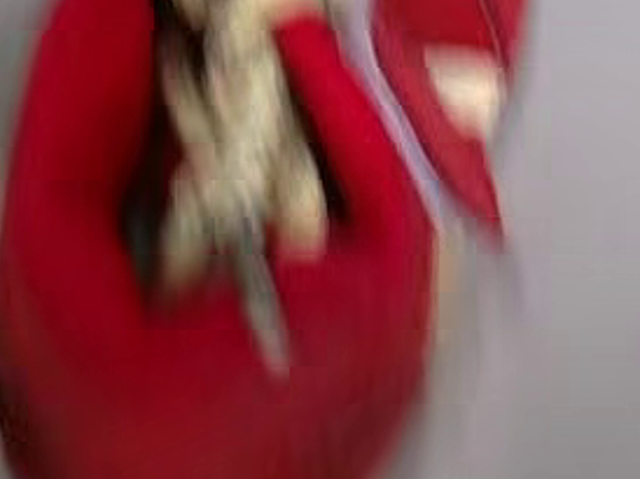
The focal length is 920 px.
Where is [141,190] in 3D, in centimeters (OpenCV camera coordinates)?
(-1.9, -0.5, 9.9)

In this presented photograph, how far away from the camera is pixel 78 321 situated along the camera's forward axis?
0.286 feet

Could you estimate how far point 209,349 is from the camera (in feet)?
0.286

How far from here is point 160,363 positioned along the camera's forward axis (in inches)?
3.40

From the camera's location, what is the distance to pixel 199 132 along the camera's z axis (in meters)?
0.102

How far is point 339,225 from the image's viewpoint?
0.098 metres

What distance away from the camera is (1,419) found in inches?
3.74

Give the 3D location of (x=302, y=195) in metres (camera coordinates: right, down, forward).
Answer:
(-0.002, -0.005, 0.098)

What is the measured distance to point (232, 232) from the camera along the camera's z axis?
0.307ft

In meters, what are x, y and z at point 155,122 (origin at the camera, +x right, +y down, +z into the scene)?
(-0.019, -0.013, 0.102)

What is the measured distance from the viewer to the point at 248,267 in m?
0.091

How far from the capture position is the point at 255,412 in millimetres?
88
